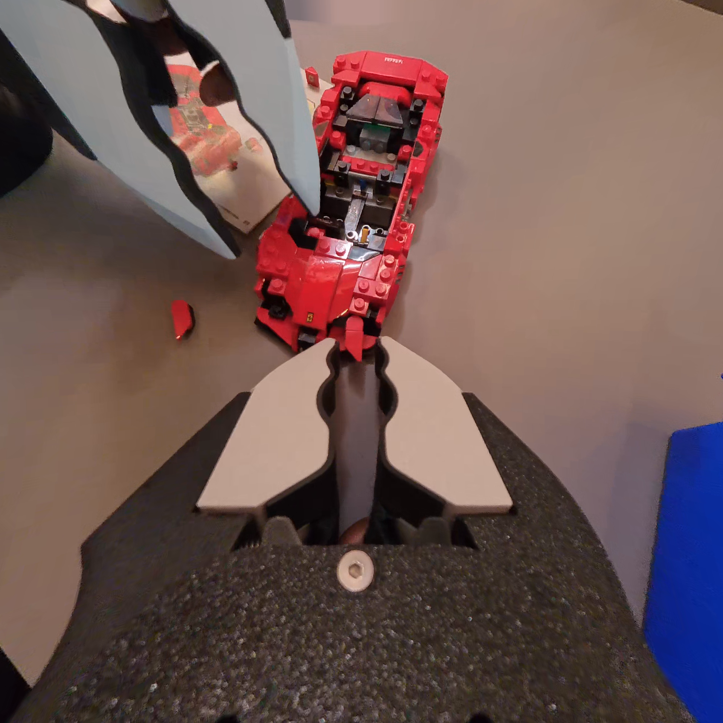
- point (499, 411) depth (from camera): 14.7 centimetres.
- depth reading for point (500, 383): 15.0 centimetres.
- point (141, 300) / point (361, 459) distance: 14.5 centimetres.
